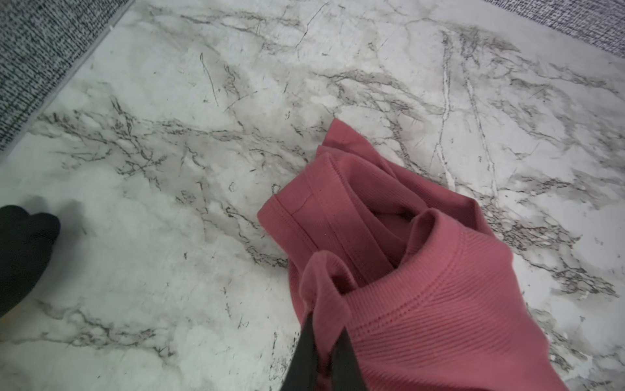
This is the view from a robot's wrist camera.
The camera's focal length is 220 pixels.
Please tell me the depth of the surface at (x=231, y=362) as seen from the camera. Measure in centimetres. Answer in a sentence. The z-distance from the camera to the surface at (x=231, y=362) is 16 centimetres.
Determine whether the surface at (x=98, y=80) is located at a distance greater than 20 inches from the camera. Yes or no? No.
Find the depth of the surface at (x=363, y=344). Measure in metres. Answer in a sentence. The z-distance from the camera to the surface at (x=363, y=344) is 0.10 metres.
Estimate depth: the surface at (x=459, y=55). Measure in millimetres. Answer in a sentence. From the viewpoint of this photo, the surface at (x=459, y=55) is 266 millimetres away.
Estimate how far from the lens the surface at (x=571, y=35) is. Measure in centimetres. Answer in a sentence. The surface at (x=571, y=35) has a depth from the camera of 32 centimetres.
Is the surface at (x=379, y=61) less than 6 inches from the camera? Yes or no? No.
